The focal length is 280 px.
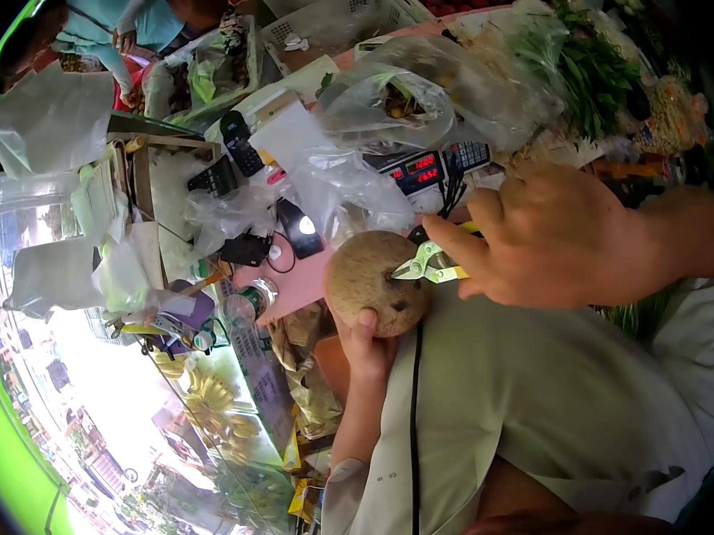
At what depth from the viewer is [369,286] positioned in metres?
0.281

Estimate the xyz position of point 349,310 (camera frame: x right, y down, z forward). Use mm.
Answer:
(-8, 46, 295)

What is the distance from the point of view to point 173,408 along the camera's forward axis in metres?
2.016

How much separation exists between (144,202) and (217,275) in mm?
286

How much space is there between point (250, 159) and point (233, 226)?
0.240 meters

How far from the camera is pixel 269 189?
66.9 centimetres

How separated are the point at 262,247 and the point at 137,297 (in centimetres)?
34.9

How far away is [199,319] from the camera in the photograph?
579mm

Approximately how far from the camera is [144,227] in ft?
1.271

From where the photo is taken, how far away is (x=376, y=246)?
0.296 metres

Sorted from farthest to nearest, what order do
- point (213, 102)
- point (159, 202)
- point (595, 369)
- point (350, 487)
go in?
point (213, 102)
point (159, 202)
point (350, 487)
point (595, 369)

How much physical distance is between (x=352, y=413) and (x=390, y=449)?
140 mm

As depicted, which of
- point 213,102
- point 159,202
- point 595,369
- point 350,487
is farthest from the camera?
point 213,102

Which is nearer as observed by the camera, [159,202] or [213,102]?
[159,202]

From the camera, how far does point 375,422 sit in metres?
0.342

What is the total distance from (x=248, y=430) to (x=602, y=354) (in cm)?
153.1

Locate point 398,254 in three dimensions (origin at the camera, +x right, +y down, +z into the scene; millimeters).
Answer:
(45, -14, 292)

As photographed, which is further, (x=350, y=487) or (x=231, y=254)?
(x=231, y=254)

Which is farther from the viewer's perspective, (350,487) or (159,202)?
(159,202)

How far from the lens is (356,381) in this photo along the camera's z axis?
0.346 m

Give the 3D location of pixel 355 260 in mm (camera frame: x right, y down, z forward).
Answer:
(-1, -8, 295)

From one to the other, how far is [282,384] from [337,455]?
4.420ft

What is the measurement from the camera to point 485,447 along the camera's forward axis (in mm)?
165
